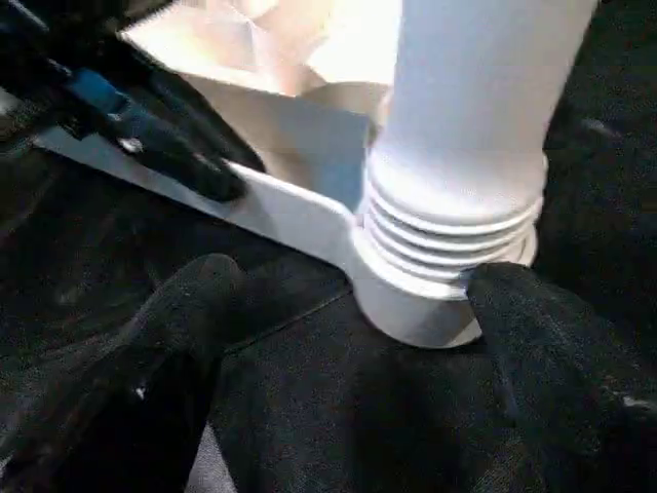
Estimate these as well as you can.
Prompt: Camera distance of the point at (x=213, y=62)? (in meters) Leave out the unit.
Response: 0.266

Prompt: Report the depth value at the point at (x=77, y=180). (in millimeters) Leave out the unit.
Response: 201

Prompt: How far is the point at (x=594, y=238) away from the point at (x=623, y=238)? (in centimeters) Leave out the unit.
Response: 1.1

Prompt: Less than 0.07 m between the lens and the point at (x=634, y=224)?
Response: No

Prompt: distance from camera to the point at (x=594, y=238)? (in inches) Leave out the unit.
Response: 6.2

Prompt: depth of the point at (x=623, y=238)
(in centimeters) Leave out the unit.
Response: 15.5

